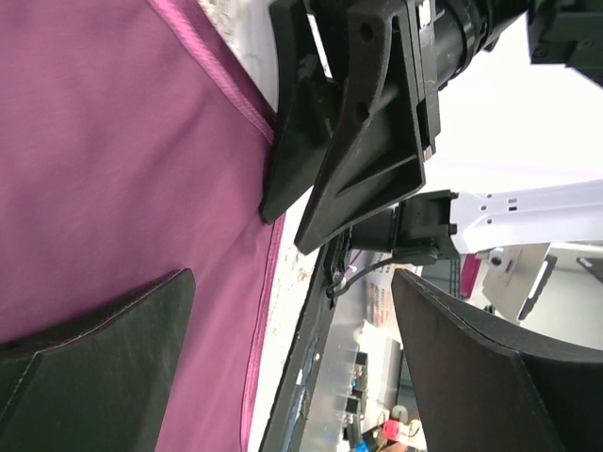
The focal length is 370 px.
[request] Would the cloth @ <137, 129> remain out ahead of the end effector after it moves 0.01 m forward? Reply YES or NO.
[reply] YES
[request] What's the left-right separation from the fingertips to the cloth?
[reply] About 0.049 m to the left.
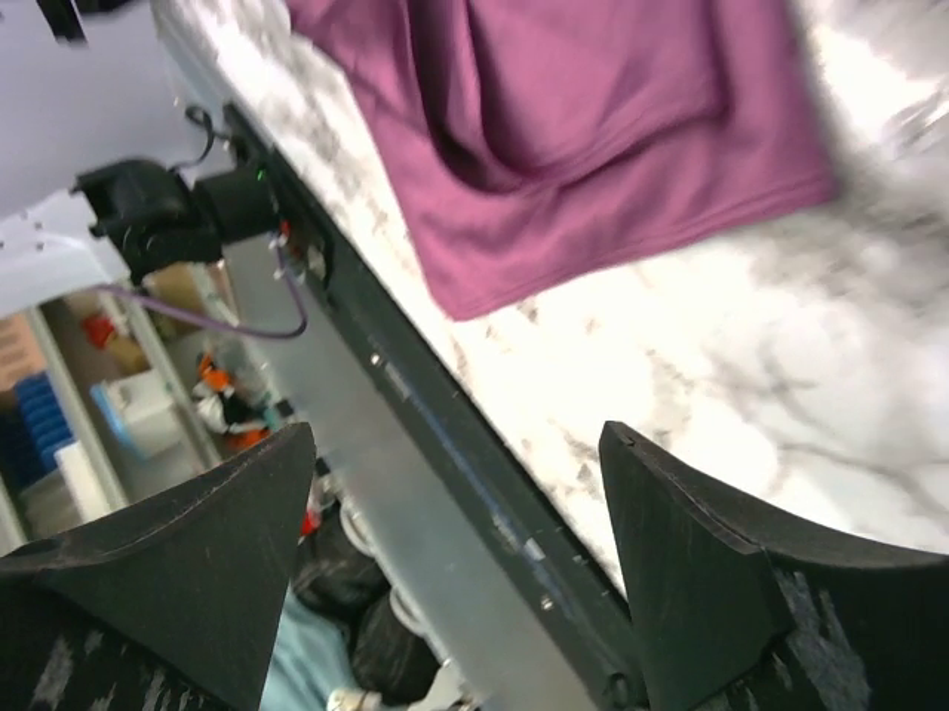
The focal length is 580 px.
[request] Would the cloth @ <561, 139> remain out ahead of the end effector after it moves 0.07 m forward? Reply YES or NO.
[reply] YES
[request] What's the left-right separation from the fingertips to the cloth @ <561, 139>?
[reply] About 0.039 m to the right.
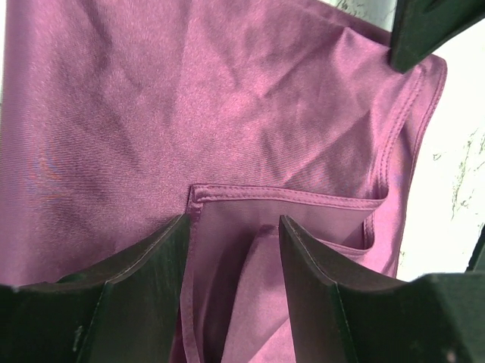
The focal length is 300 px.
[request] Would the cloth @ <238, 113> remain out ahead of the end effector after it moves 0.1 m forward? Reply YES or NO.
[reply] NO
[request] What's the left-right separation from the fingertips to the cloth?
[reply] About 0.003 m to the right.
